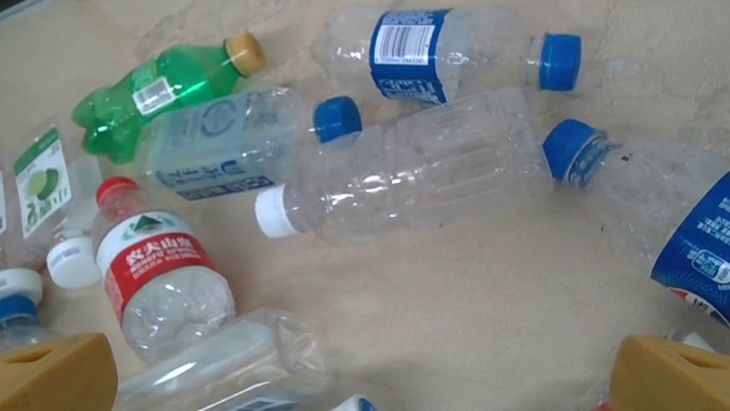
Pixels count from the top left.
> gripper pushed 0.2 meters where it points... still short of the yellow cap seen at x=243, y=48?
Yep
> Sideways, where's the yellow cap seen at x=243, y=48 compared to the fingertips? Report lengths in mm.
89 millimeters to the left, more or less.
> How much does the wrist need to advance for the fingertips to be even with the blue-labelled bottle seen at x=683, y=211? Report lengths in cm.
Approximately 9.6 centimeters.
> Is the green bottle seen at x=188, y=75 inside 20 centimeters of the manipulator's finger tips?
Nope
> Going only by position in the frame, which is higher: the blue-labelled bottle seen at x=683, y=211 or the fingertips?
In the frame, the blue-labelled bottle seen at x=683, y=211 appears higher than the fingertips.
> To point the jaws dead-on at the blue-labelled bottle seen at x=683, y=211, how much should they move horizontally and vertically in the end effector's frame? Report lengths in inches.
Move 4.8 inches to the right and 0.9 inches down.
